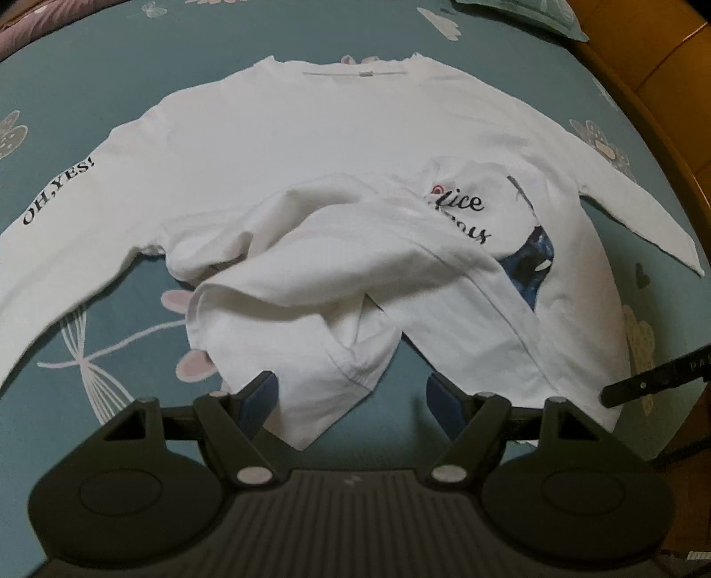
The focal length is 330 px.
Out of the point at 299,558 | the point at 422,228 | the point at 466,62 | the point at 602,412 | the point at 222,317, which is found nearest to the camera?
the point at 299,558

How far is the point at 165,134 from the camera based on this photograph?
237 millimetres

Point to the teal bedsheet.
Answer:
[53,106]

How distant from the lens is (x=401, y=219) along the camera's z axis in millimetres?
187

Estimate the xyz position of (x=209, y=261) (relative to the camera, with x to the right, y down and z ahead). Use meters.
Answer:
(-0.092, -0.026, 0.199)

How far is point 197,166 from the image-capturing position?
233 millimetres

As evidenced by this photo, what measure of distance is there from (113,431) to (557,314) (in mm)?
309

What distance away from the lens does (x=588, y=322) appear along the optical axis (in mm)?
256

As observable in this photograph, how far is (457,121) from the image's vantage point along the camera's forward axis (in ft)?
1.029

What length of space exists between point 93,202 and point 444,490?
0.982 feet

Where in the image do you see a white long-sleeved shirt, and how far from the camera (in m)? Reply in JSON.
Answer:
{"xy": [310, 147], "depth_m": 0.260}

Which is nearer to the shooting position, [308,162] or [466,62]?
[308,162]

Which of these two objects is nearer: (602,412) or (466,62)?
(602,412)

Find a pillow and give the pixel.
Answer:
[525, 14]

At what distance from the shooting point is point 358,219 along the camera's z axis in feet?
0.610

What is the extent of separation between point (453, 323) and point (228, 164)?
0.684 ft

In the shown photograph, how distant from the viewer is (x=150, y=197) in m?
0.215

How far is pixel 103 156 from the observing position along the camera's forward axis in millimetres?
219

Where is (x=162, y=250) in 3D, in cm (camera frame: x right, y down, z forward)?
(-13.3, -3.6, 20.4)

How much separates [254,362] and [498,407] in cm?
11.5
